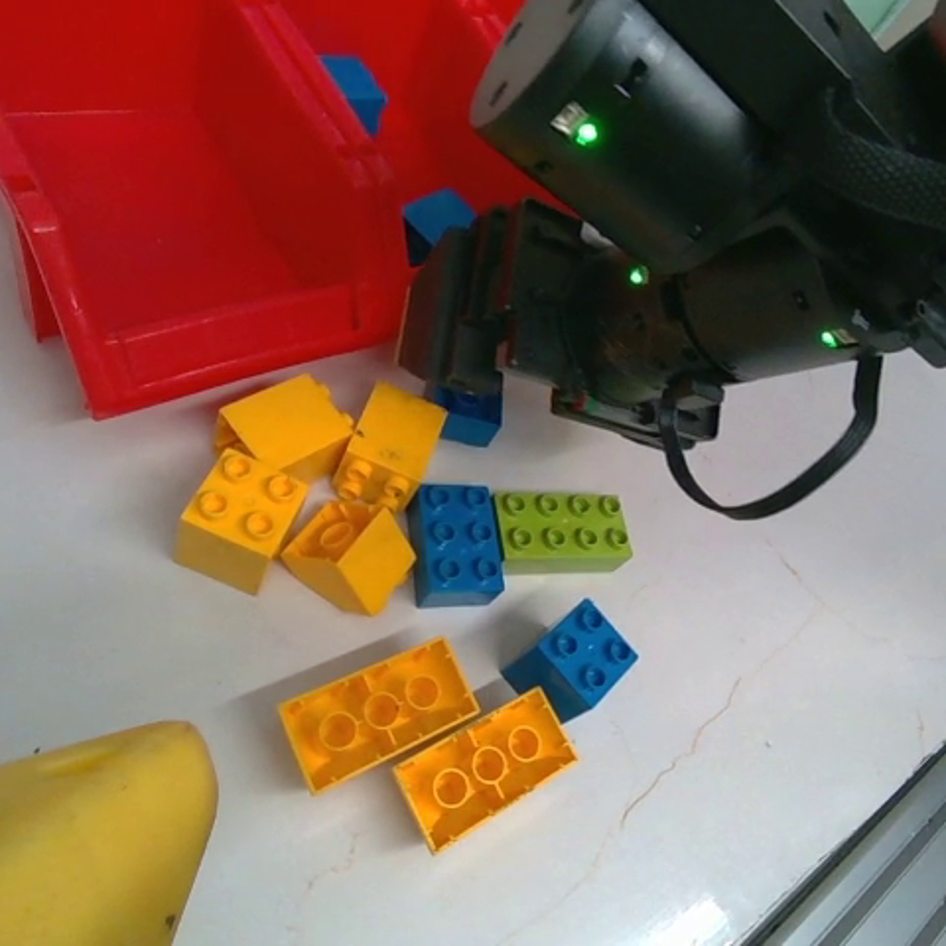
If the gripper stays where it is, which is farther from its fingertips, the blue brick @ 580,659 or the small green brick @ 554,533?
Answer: the small green brick
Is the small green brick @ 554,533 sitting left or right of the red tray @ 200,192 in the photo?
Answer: right
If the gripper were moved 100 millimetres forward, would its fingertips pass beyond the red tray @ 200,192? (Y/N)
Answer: N
